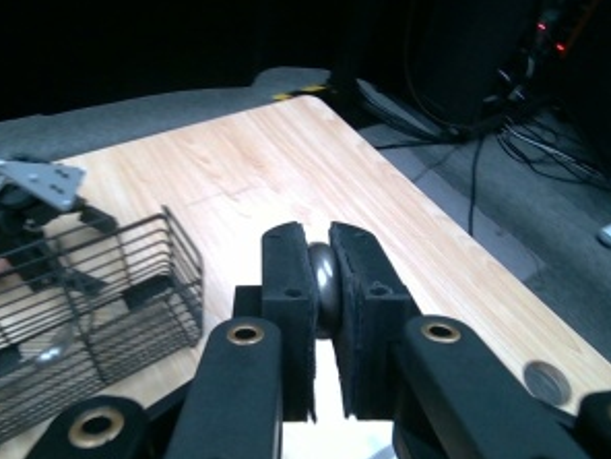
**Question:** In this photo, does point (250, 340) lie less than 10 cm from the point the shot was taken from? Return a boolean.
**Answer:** True

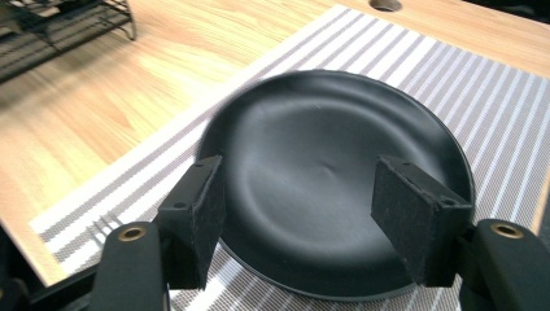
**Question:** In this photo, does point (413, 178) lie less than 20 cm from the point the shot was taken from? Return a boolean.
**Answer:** True

